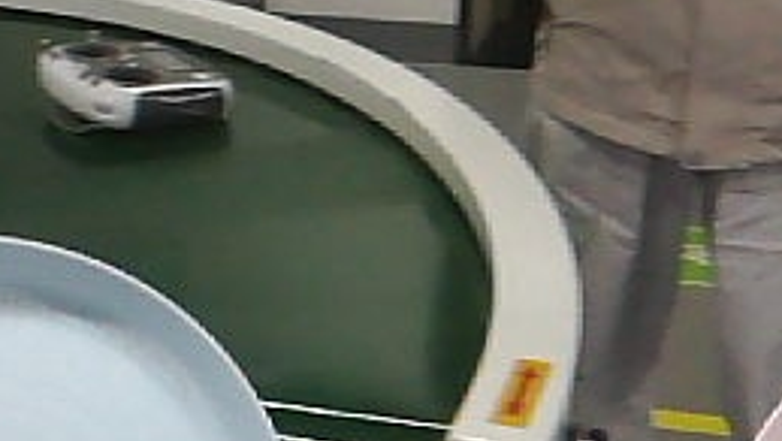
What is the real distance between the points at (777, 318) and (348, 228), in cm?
57.2
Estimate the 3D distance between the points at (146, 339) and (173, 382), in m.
0.014
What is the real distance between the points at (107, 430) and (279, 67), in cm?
124.5
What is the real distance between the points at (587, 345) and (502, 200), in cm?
30.3
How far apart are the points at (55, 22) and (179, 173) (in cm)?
52.0
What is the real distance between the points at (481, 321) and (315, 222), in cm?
23.2
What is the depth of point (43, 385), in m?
0.411
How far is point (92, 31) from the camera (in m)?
1.771
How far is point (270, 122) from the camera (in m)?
1.450
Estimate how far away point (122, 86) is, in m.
1.416
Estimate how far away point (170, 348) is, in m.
0.415
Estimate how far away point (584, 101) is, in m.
1.633
